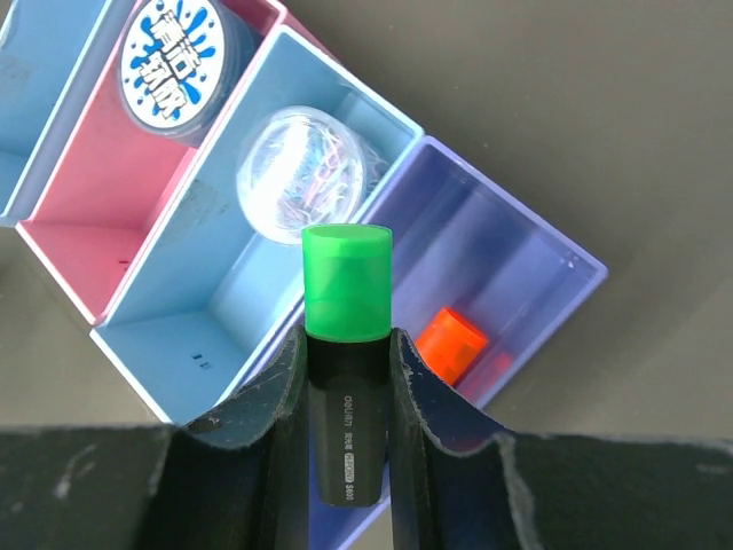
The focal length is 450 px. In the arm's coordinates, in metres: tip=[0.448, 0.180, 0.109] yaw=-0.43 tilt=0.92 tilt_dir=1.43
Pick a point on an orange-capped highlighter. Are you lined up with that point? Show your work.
Orange-capped highlighter: pixel (451, 343)
Spot straight below the gripper: (355, 339)
Gap right in the image: about 0.021 m
Gap up in the image: about -0.010 m
Image right, in the arm's axes = (cos(yaw), sin(yaw)) = (cos(-0.43), sin(-0.43)) = (0.909, -0.417)
Image up, in the arm's axes = (-sin(yaw), cos(yaw)) = (0.417, 0.909)
Move = gap right * image right + gap up * image up = 0.021 * (0.909, -0.417) + (-0.010) * (0.417, 0.909) = (0.015, -0.018) m
Target = tip + move = (0.448, 0.180) + (0.015, -0.018) = (0.463, 0.162) m
Distance to move = sqrt(0.015^2 + (-0.018)^2) = 0.023 m
Lined up (within 0.02 m)? 0.023 >= 0.02, so no
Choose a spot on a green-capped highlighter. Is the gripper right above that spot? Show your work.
Green-capped highlighter: pixel (347, 258)
Spot straight below the gripper: (355, 339)
Gap right in the image: about 0.007 m
Gap up in the image: about 0.025 m
Image right, in the arm's axes = (cos(yaw), sin(yaw)) = (cos(-0.43), sin(-0.43)) = (0.909, -0.417)
Image up, in the arm's axes = (-sin(yaw), cos(yaw)) = (0.417, 0.909)
Move = gap right * image right + gap up * image up = 0.007 * (0.909, -0.417) + 0.025 * (0.417, 0.909) = (0.017, 0.020) m
Target = tip + move = (0.448, 0.180) + (0.017, 0.020) = (0.465, 0.200) m
Distance to move = sqrt(0.017^2 + 0.020^2) = 0.026 m
Lined up (within 0.02 m)? 0.026 >= 0.02, so no
